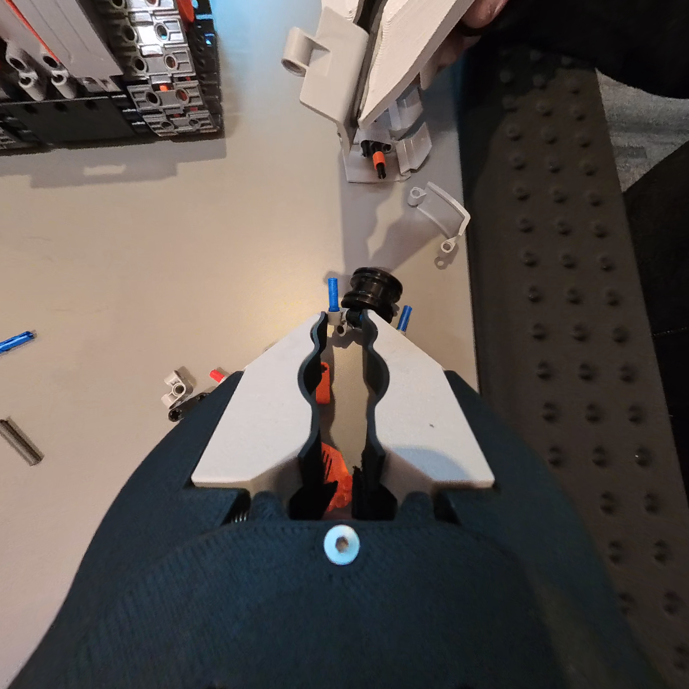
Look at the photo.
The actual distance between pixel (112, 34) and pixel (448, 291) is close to 22.5 centimeters.
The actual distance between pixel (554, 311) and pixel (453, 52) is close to 14.6 centimeters.
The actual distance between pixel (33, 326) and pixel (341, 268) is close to 18.4 centimeters.
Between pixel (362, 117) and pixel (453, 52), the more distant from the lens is pixel (453, 52).
